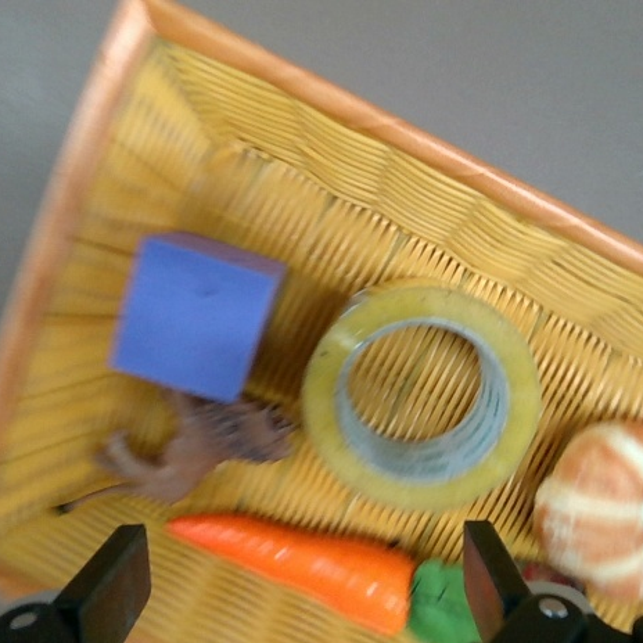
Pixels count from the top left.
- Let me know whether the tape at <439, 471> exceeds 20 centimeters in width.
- No.
